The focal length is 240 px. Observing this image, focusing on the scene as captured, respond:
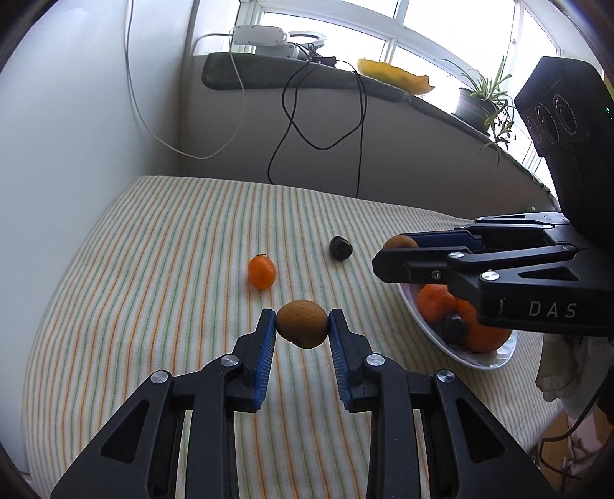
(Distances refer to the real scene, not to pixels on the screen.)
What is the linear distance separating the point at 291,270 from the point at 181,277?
3.95 inches

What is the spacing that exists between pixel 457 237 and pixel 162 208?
29.0cm

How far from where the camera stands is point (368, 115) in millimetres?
425

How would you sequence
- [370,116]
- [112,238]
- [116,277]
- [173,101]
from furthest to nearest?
1. [370,116]
2. [173,101]
3. [112,238]
4. [116,277]

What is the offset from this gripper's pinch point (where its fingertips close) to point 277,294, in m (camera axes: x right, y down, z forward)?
(-0.020, -0.001, 0.068)

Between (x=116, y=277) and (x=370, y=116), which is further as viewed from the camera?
(x=370, y=116)

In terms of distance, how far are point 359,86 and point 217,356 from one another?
1.624 feet

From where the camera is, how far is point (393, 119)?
431 millimetres

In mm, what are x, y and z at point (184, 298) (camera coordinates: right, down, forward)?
(-95, 34, 171)

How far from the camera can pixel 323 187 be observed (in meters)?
0.543

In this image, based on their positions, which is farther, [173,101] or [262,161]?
[262,161]

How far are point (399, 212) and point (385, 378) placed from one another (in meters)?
0.329

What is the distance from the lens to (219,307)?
0.568ft

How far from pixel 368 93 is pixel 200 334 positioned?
503 millimetres

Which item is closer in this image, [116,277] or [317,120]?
[116,277]

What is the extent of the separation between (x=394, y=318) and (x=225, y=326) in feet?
0.482

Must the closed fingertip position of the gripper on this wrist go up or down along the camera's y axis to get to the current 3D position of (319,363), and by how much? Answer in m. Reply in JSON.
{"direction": "down", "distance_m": 0.043}

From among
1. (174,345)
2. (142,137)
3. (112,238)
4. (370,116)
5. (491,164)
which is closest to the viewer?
(174,345)

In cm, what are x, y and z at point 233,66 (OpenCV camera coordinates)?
(-13.0, -36.1, 33.1)

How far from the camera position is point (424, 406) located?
0.199 ft

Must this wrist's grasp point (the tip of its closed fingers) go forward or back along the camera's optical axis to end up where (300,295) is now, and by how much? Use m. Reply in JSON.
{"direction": "forward", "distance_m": 0.071}

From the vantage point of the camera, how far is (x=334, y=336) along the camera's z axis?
9.8 cm

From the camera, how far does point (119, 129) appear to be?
20.4 centimetres

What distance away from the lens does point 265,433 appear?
115mm

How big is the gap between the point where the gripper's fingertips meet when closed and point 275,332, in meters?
0.023

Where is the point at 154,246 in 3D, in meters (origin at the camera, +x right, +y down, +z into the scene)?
(-0.145, -0.009, 0.200)

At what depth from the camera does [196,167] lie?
0.467 metres
